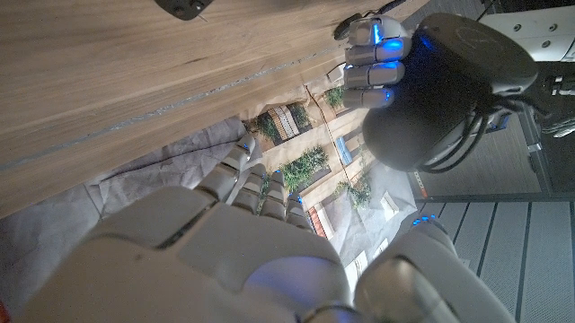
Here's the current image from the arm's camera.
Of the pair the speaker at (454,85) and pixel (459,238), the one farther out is pixel (459,238).
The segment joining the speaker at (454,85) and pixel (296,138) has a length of 64.7 cm.
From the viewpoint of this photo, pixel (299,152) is 77.7 cm away.
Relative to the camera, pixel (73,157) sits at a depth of 32.2 cm.
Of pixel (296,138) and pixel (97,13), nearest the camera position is pixel (97,13).
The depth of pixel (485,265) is 141.8 cm.
